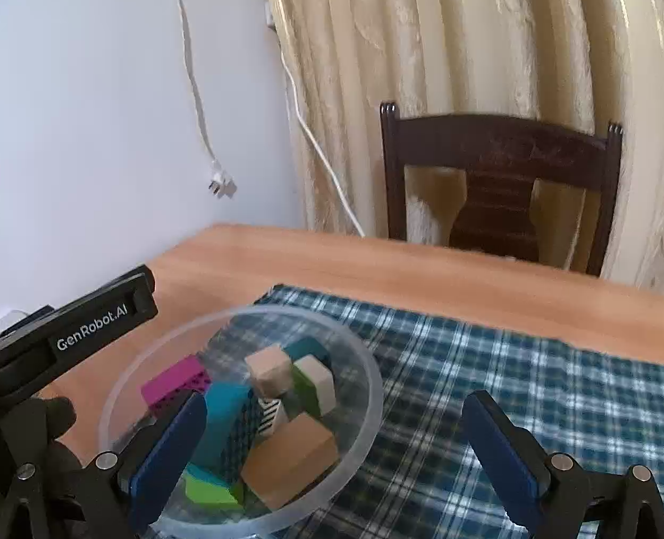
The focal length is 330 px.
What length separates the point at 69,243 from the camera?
1.437 feet

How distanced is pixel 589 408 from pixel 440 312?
0.594 feet

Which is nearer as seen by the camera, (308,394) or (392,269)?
(308,394)

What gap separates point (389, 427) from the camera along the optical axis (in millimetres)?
209

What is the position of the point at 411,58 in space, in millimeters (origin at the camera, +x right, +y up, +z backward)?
(146, 402, -512)

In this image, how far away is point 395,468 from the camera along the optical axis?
0.178 meters

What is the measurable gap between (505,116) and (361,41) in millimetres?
407

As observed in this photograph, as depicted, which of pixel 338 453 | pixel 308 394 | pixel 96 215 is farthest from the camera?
pixel 96 215

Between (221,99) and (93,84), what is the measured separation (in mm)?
308

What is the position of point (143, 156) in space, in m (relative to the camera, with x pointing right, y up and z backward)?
(-0.365, 0.229, -0.535)

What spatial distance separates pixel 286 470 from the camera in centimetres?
15.7

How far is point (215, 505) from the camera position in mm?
154

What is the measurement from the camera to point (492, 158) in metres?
0.434

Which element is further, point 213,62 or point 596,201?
point 213,62

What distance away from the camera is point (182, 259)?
539mm

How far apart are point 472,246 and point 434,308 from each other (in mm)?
223

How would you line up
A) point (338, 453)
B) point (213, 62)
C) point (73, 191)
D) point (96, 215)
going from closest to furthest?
point (338, 453) < point (73, 191) < point (96, 215) < point (213, 62)

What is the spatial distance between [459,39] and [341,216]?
0.509 metres

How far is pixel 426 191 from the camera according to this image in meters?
0.634

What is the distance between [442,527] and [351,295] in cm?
26.8

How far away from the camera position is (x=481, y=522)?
0.434 ft

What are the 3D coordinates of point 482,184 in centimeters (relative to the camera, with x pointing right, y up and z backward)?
(23.4, 13.6, -46.1)

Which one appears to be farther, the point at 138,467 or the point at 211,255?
the point at 211,255
